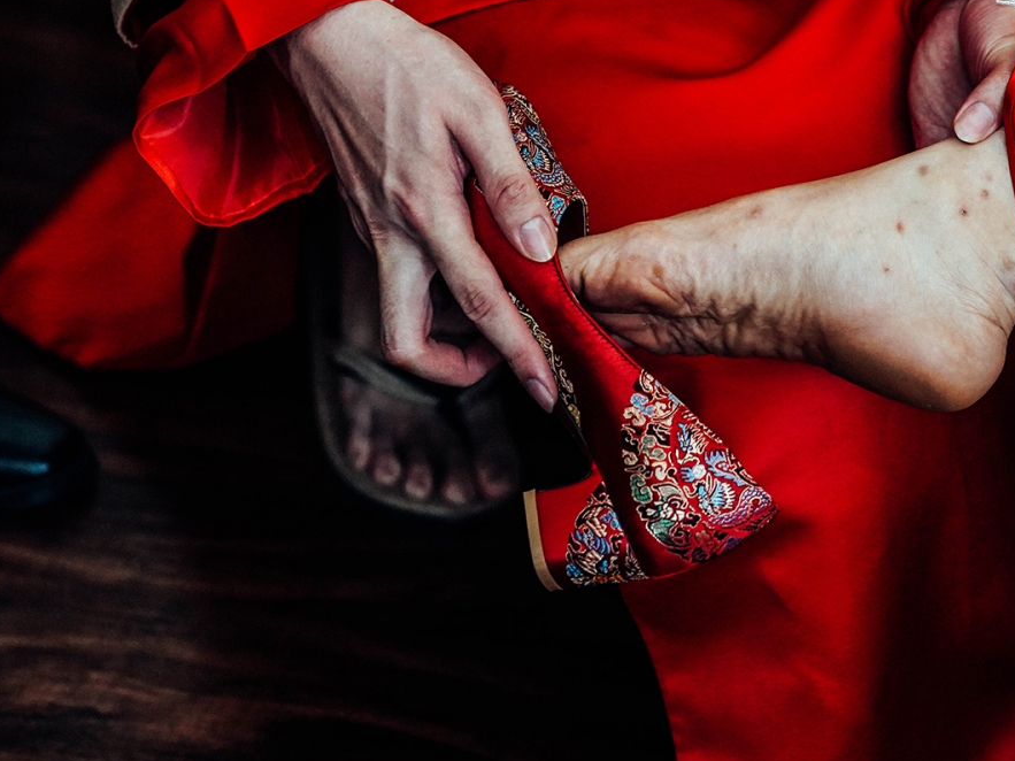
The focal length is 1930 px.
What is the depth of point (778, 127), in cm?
85.8
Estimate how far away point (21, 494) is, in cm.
107.2
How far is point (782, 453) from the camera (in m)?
0.817
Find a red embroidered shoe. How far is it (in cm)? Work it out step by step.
Position in the image: (612, 419)
Edge pixels: (501, 87), (670, 574)
Size in pixels = √((670 − 501)² + (574 − 87)²) = 515 px
True size ≈ 21.0 cm
Depth = focal length × true size ÷ size in pixels = 1930 × 21.0 ÷ 515 = 78.7 cm
